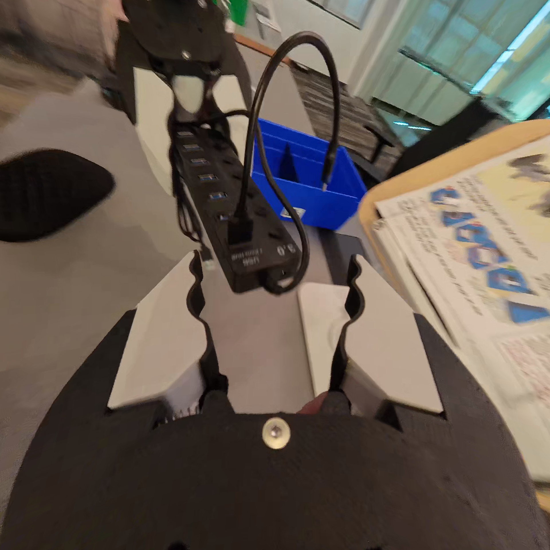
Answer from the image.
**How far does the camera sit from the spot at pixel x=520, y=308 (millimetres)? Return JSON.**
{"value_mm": 205}

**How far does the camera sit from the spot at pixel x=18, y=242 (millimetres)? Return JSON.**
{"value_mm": 295}

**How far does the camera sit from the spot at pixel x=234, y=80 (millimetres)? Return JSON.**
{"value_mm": 202}

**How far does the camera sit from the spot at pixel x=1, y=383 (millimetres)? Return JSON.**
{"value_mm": 221}

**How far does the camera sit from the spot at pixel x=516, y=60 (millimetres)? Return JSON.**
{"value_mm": 4113}

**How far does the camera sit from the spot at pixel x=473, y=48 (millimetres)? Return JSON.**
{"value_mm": 3965}

